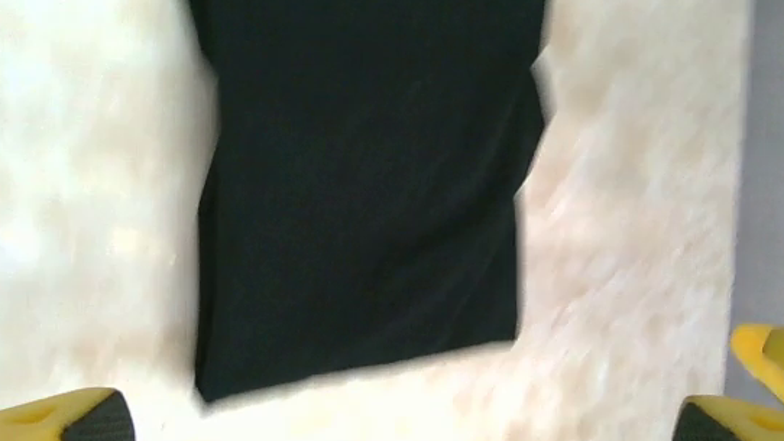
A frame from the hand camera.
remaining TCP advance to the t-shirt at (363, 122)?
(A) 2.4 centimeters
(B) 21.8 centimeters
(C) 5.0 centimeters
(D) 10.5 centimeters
(B) 21.8 centimeters
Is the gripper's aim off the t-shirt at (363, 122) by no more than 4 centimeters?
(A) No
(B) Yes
(B) Yes
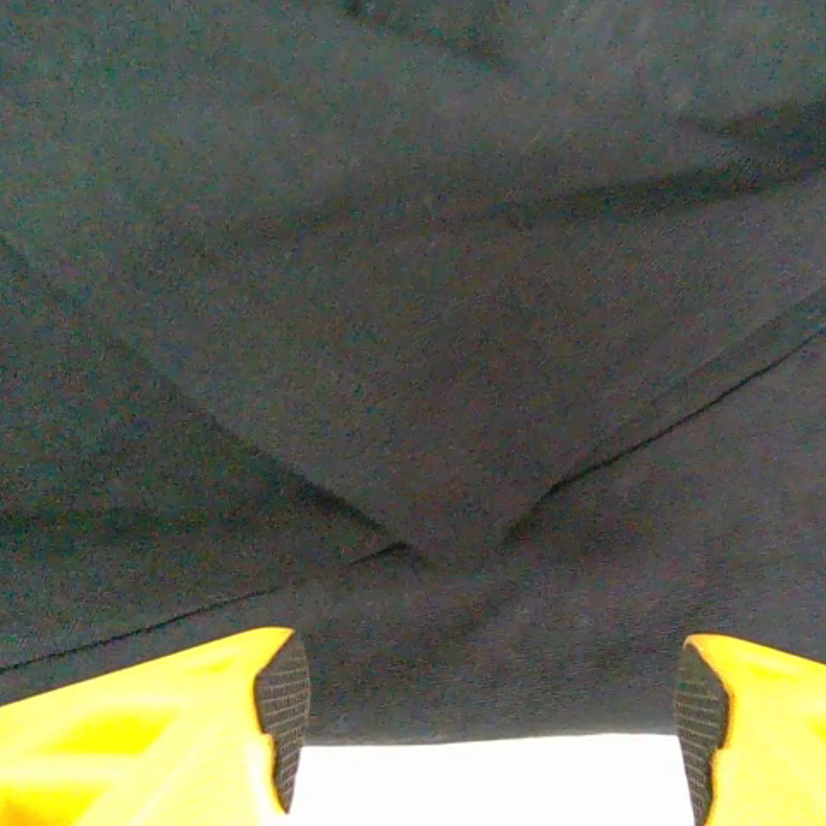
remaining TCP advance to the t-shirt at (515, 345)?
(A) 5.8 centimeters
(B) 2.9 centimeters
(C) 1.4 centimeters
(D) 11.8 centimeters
(A) 5.8 centimeters
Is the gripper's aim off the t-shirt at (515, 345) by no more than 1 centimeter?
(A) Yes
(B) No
(B) No
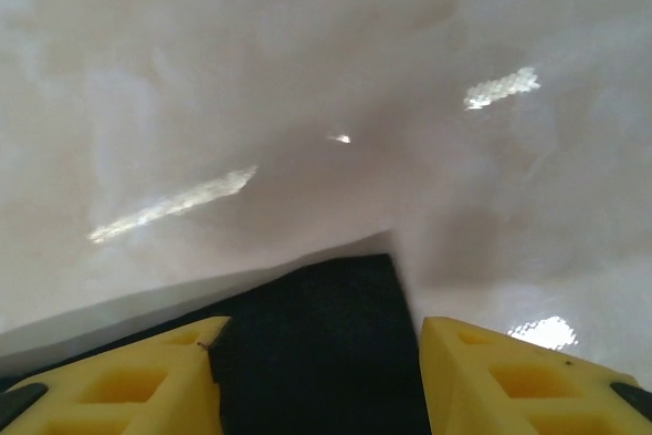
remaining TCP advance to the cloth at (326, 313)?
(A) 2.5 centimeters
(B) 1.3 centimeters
(B) 1.3 centimeters
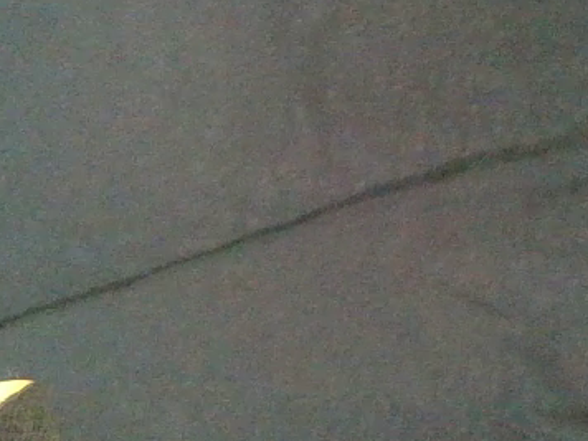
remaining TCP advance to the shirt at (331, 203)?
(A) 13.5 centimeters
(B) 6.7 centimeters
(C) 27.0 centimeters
(A) 13.5 centimeters
